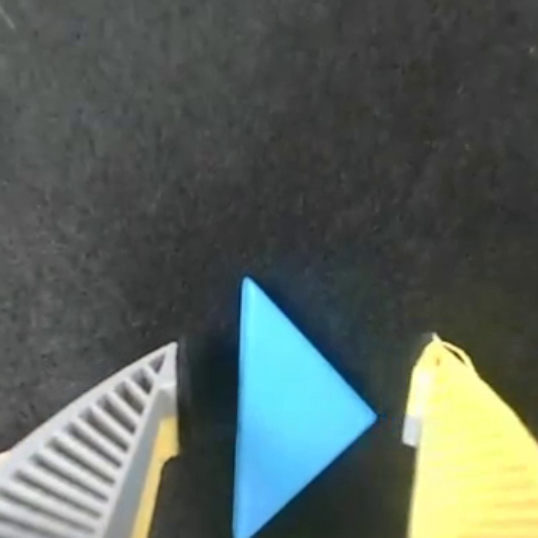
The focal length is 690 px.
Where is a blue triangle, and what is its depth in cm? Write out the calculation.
Location: (299, 411)
Edge pixels: (238, 411), (376, 417)
Apparent span = √((376 − 238)² + (417 − 411)²) = 138 px
Real span ≈ 2.5 cm
Depth = focal length × real span / apparent span = 690 × 2.5 / 138 = 12.5 cm
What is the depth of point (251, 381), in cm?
11.8
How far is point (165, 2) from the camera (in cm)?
11.7
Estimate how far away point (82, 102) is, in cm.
11.7
